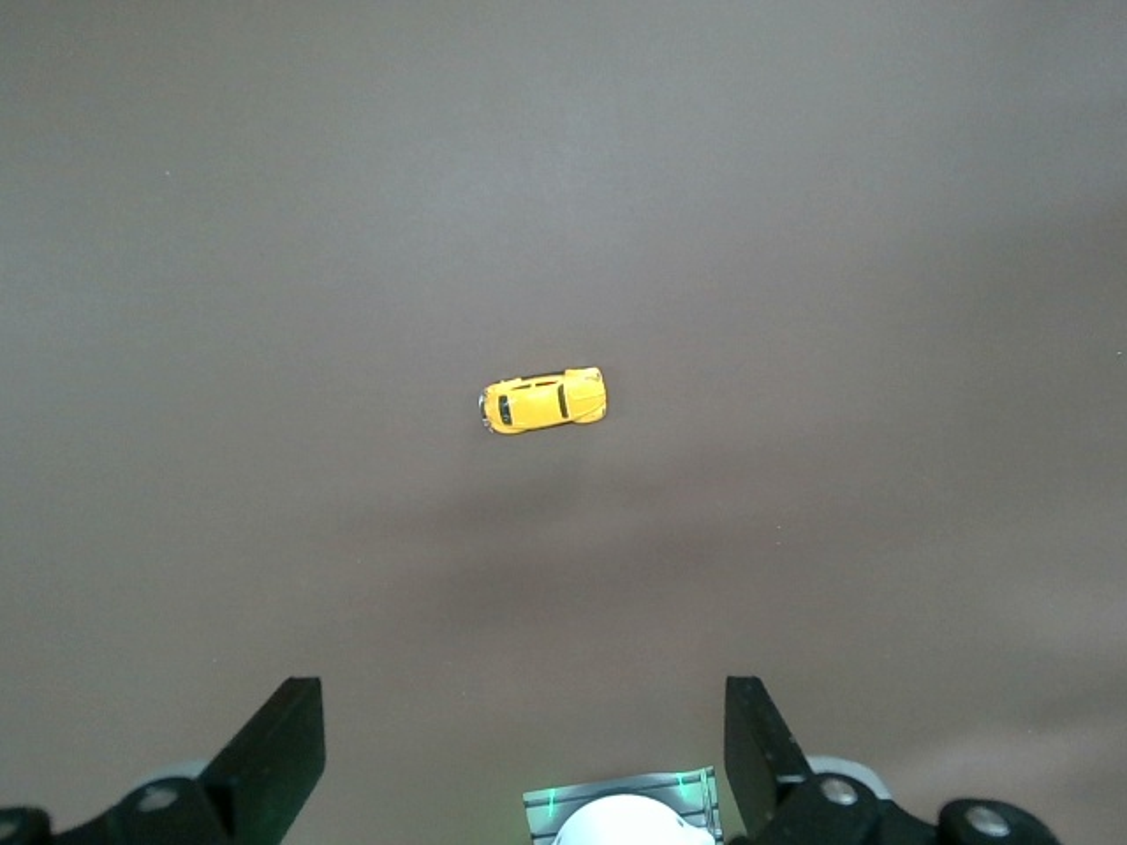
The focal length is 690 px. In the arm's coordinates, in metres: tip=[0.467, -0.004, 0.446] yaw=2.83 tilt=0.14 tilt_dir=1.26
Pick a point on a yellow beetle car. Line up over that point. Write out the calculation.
Yellow beetle car: pixel (525, 404)
Going straight down, the gripper lands at: (556, 392)
Error right in the image ≈ -0.026 m
Error up in the image ≈ -0.010 m
Image right, in the arm's axes = (cos(yaw), sin(yaw)) = (cos(2.83), sin(2.83)) = (-0.952, 0.307)
Image up, in the arm's axes = (-sin(yaw), cos(yaw)) = (-0.307, -0.952)
Move = error right × image right + error up × image up = -0.026 × (-0.952, 0.307) + (-0.010) × (-0.307, -0.952) = (0.028, 0.002) m
Goal = tip + move = (0.467, -0.004) + (0.028, 0.002) = (0.495, -0.002) m
Length of the move = √(0.028² + 0.002²) = 0.028 m
Already lined up (within 0.02 m)? 0.028 ≥ 0.02, so no
